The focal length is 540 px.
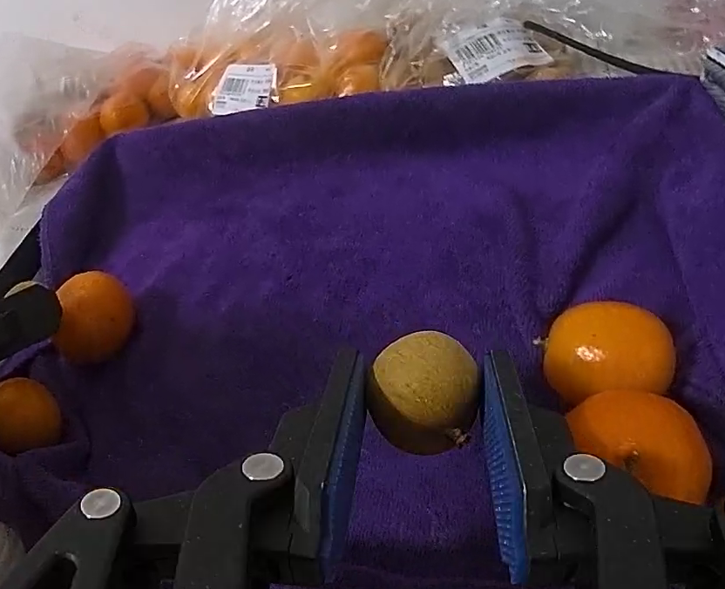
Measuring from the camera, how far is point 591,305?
13.5 centimetres

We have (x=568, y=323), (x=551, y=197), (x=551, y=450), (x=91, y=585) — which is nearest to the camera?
(x=91, y=585)

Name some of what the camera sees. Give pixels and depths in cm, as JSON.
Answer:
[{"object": "similar brown-green fruit", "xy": [424, 390], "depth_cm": 10.9}]

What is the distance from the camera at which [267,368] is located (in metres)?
0.19

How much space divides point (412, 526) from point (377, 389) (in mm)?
48

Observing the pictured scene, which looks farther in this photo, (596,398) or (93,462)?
(93,462)

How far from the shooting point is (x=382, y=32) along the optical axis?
305 millimetres

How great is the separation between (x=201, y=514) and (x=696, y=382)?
0.432 feet

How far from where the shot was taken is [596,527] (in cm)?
6.6

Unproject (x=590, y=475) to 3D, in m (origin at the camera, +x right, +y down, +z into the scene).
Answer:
(0.035, 0.030, 0.076)

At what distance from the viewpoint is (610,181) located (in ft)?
0.61

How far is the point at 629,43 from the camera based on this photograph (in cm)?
23.2

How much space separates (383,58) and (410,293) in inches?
6.76

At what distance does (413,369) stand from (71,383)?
16.5cm

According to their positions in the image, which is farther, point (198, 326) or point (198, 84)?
point (198, 84)

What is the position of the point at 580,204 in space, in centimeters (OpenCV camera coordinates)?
(8.2, -3.3, 18.8)

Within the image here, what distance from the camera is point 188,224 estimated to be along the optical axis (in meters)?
0.27

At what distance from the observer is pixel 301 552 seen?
0.231 feet
